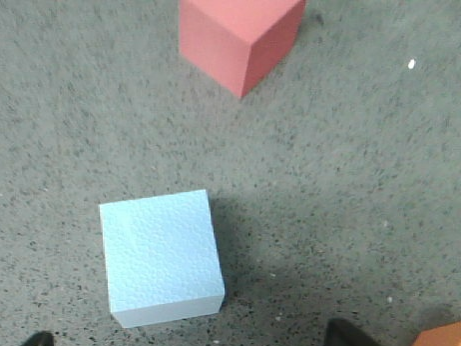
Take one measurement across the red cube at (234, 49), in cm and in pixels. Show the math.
Physical size ≈ 8.2 cm
Opposite edges: (180, 49), (290, 49)
Size in the image = 290 - 180 = 110 px
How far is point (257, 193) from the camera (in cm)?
33.8
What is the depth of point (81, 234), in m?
0.327
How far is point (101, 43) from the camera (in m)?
0.377
